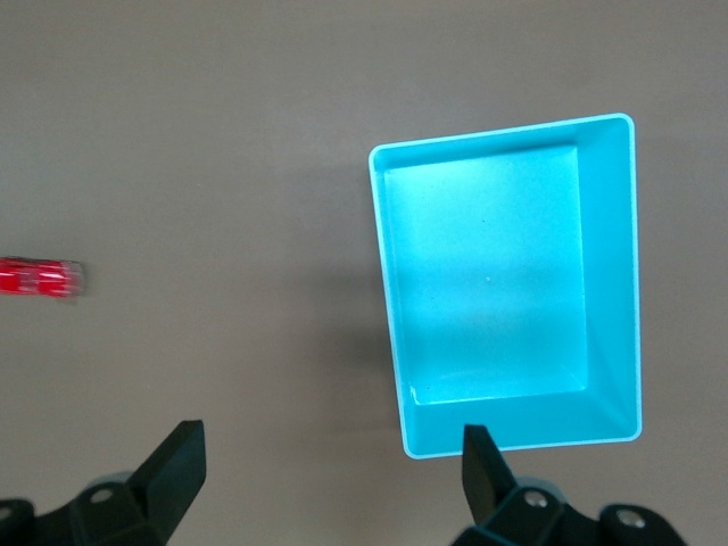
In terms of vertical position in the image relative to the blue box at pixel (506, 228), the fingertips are further down.
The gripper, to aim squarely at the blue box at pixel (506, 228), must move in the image up.
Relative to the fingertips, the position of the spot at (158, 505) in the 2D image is lower.
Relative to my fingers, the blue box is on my right.
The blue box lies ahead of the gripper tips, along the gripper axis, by 359 mm.
